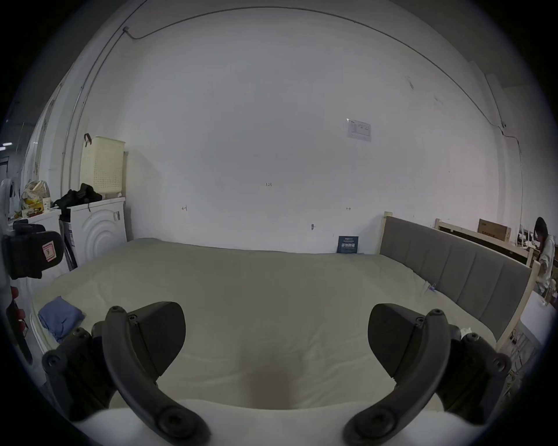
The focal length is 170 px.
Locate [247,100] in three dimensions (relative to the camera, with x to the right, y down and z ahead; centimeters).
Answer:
(-23.6, -92.4, 100.6)

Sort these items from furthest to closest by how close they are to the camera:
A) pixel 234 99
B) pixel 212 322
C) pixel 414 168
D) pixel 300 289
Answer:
pixel 414 168 → pixel 234 99 → pixel 300 289 → pixel 212 322

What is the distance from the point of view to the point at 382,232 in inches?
46.50

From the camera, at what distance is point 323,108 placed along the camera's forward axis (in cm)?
103.4

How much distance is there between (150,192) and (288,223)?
1187 millimetres

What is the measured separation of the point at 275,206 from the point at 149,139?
49.58 inches

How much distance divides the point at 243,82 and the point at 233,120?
35.7 centimetres

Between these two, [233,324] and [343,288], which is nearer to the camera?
[233,324]

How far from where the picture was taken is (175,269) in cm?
73.8

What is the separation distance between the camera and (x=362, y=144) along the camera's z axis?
1094 millimetres

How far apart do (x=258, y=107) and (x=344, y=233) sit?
116.3 centimetres

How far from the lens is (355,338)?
0.398 m

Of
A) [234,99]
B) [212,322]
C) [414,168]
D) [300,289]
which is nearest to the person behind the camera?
[212,322]

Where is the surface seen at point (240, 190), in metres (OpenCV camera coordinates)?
(-0.272, -0.231, 1.137)

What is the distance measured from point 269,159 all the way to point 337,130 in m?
0.571

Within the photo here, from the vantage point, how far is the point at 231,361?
1.030 ft

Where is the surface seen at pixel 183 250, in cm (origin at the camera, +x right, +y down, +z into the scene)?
(-65.9, 18.5, 101.3)

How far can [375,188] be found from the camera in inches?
45.71

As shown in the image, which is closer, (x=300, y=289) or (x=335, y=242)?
(x=300, y=289)

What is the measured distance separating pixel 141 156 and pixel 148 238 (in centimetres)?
72.9

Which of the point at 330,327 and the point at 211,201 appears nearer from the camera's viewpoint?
the point at 330,327

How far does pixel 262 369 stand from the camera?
0.305m

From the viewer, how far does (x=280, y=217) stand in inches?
46.55
